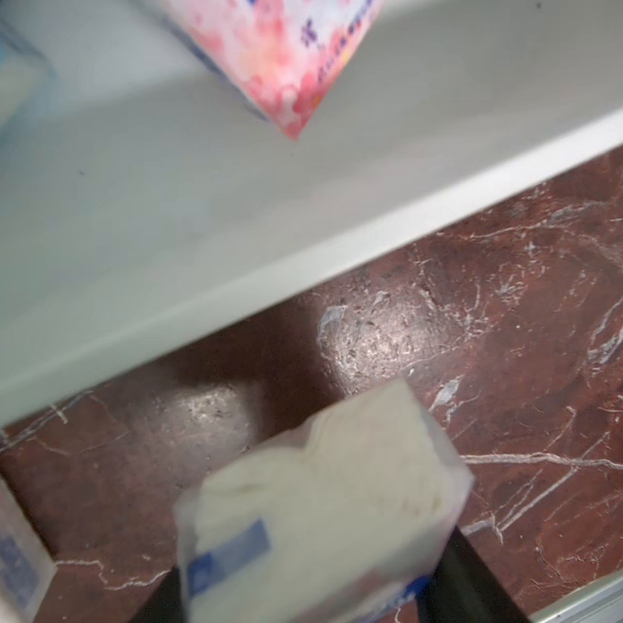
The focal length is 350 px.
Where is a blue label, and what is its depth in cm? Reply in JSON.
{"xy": [239, 552], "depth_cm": 6.0}
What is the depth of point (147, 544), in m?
0.14
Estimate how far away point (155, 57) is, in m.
0.09
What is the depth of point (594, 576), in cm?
22.2
